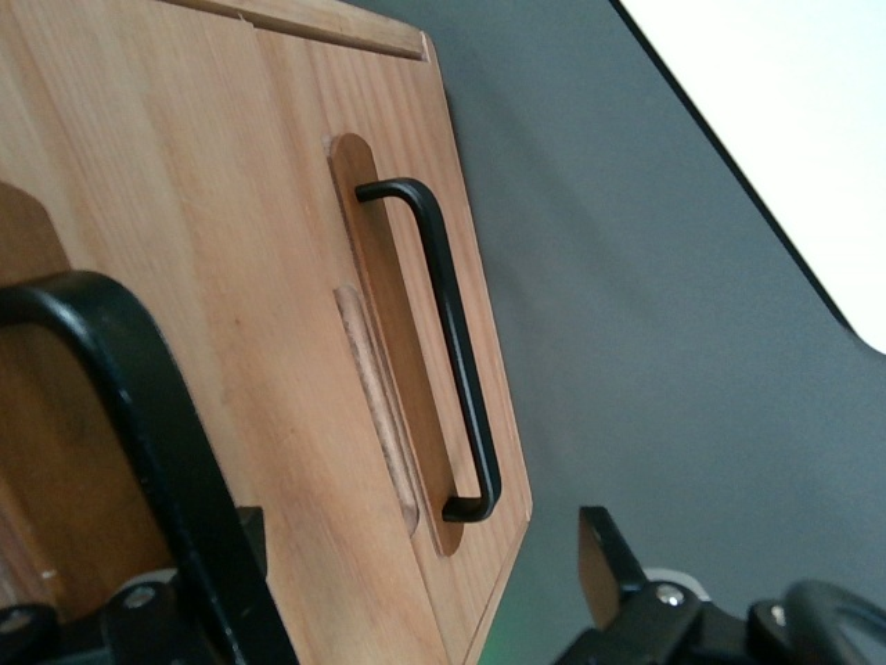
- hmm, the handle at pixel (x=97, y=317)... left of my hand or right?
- For the handle at pixel (x=97, y=317), it's left.
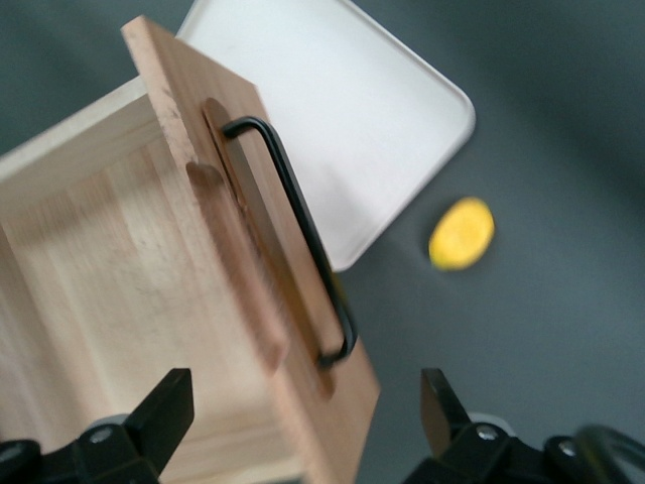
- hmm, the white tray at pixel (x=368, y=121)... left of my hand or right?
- For the white tray at pixel (x=368, y=121), it's right.
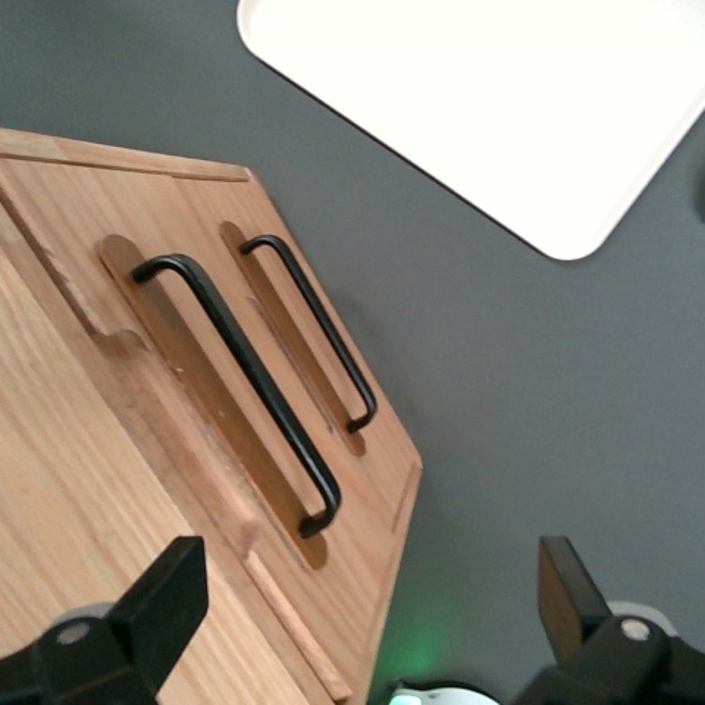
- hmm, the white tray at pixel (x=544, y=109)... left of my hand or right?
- For the white tray at pixel (x=544, y=109), it's right.
